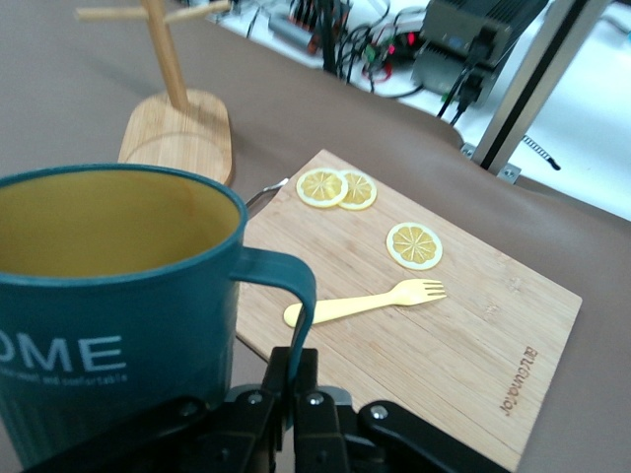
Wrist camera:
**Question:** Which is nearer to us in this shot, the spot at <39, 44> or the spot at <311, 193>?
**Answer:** I'd say the spot at <311, 193>.

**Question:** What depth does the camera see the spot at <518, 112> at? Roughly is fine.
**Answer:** Close to 16 inches.

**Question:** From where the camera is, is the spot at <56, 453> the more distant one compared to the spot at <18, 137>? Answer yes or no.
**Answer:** no

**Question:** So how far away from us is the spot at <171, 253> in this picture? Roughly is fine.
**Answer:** The depth is 6 inches.

